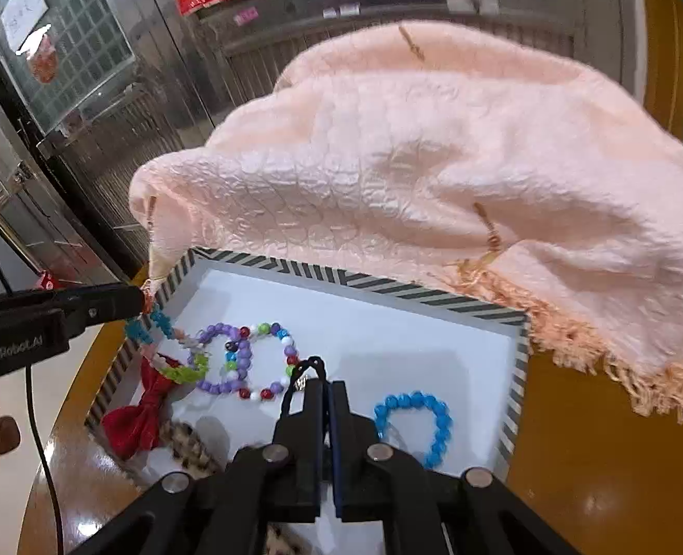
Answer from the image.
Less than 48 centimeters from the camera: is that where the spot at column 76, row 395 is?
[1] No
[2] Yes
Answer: 2
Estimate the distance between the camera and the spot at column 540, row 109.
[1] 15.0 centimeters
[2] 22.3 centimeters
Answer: 2
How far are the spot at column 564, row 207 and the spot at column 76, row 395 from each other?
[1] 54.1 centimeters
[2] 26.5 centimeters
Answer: 1
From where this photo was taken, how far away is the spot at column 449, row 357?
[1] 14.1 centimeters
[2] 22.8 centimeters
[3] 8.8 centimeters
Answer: 2
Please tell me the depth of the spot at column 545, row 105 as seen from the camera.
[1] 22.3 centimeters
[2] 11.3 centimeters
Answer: 1
